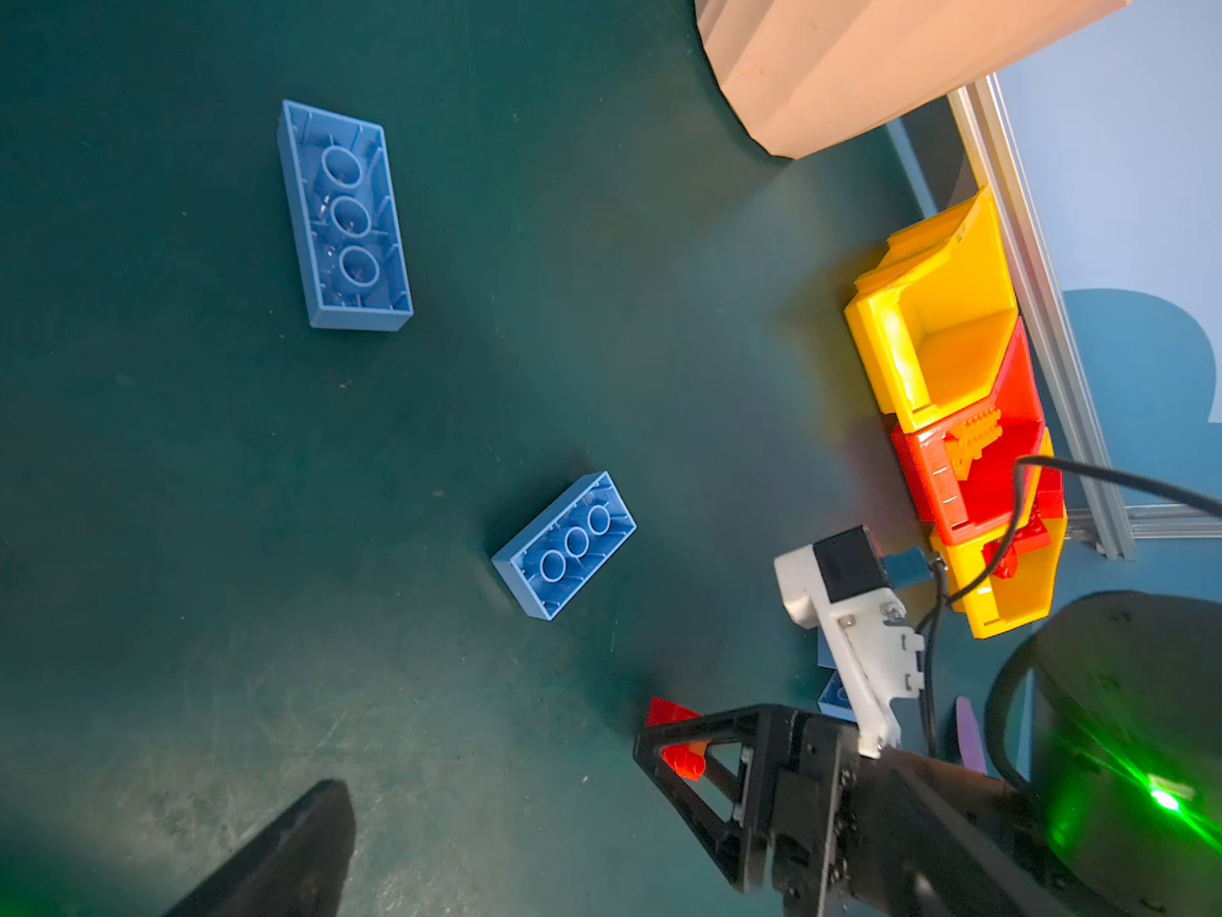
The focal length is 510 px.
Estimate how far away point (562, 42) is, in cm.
26.7
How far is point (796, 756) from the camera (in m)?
0.205
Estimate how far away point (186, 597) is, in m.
0.165
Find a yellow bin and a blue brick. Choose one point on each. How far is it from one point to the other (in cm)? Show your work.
Yellow bin: pixel (929, 313), depth ≈ 51.9 cm
Blue brick: pixel (334, 150), depth ≈ 17.5 cm
Offset across the image ≈ 42.9 cm
Depth offset = 51.9 - 17.5 = 34.4 cm
Distance = sqrt(offset across the image^2 + depth offset^2) = sqrt(42.9^2 + 34.4^2) = 55.0 cm
